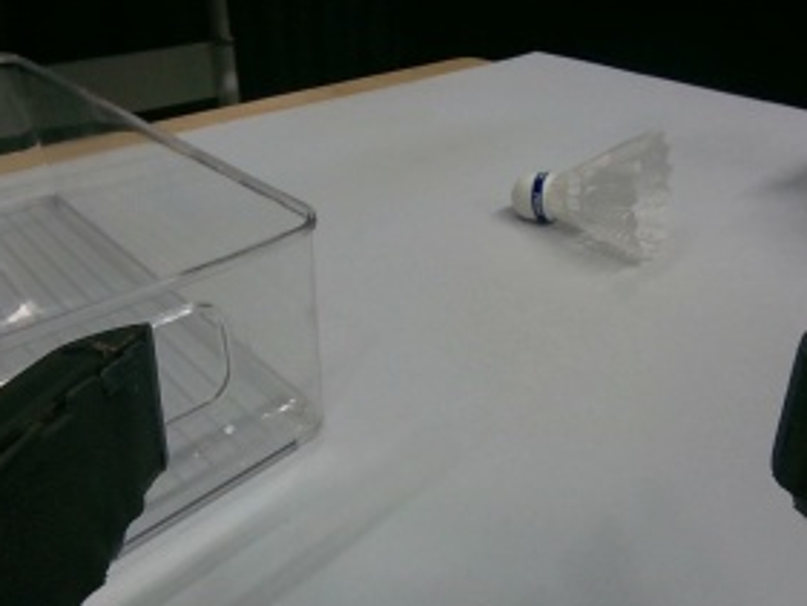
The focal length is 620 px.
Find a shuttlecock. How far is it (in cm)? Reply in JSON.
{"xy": [598, 196], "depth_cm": 30.6}
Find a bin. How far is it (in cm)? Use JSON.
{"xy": [18, 297], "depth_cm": 26.8}
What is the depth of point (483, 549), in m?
0.173
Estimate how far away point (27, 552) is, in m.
0.061
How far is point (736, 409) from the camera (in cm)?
22.5
